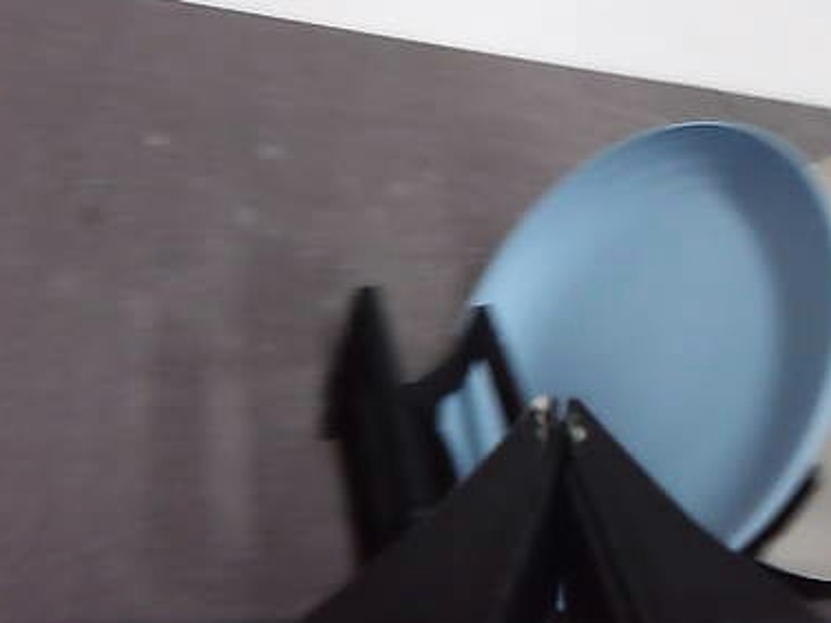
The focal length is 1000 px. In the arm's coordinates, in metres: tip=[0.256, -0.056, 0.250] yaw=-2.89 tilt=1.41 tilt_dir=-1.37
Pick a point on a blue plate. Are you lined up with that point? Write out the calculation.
Blue plate: pixel (670, 290)
Where the gripper would land if it went straight down: below the picture
Error right in the picture ≈ 0.090 m
Error up in the picture ≈ 0.257 m
Picture right, in the arm's axes = (cos(yaw), sin(yaw)) = (cos(-2.89), sin(-2.89)) = (-0.969, -0.249)
Picture up, in the arm's axes = (-sin(yaw), cos(yaw)) = (0.249, -0.969)
Move = error right × picture right + error up × picture up = 0.090 × (-0.969, -0.249) + 0.257 × (0.249, -0.969) = (-0.023, -0.271) m
Goal = tip + move = (0.256, -0.056) + (-0.023, -0.271) = (0.233, -0.327) m
Distance to move = √((-0.023)² + (-0.271)²) = 0.272 m
Lined up (within 0.02 m)? 0.272 ≥ 0.02, so no
